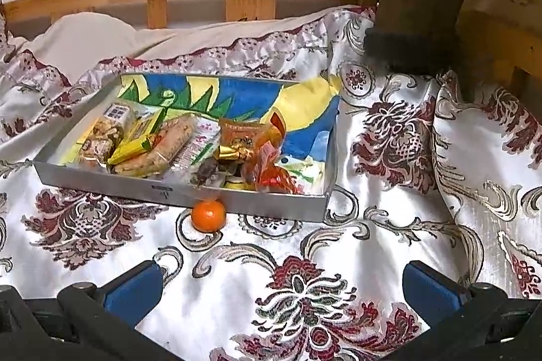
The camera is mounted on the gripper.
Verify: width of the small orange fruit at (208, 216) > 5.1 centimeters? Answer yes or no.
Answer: No
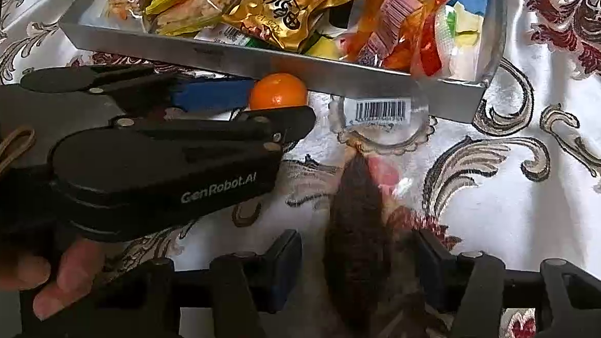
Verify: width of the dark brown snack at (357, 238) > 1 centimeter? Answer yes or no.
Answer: Yes
